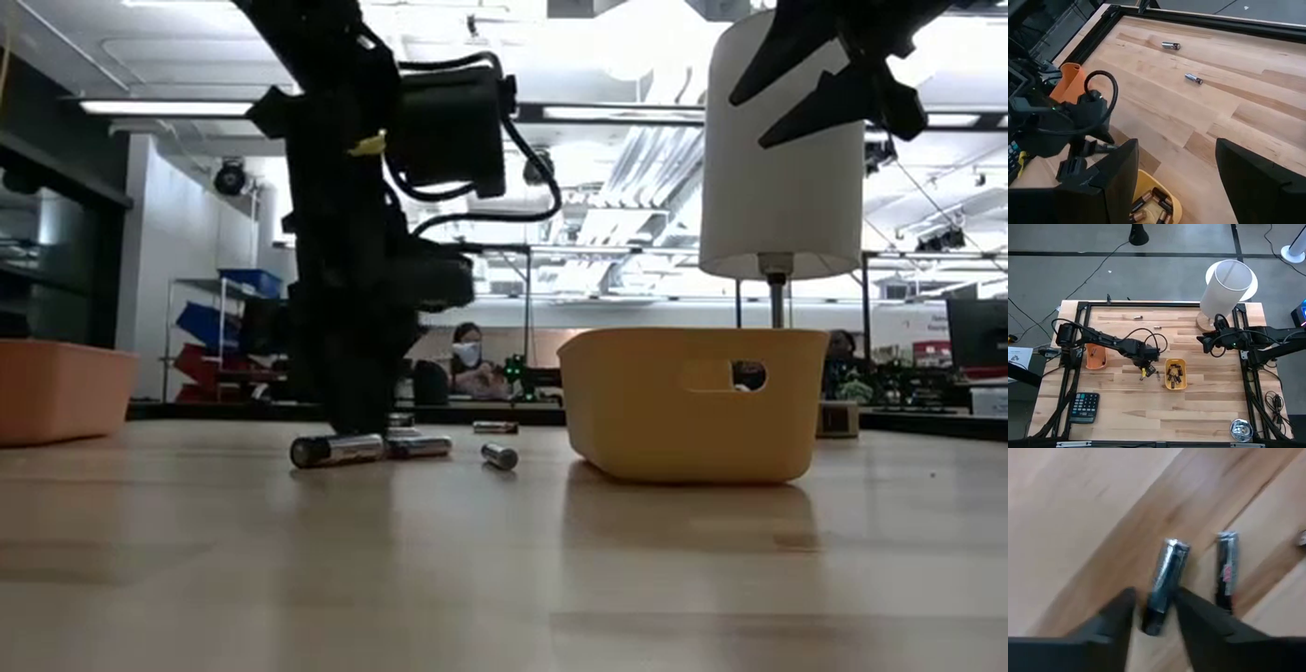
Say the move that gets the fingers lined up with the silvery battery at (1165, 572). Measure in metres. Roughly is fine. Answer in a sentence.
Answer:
You'd go 0.00 m right and 0.02 m up.
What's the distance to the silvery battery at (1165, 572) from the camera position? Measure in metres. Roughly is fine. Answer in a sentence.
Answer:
It's 0.09 m away.
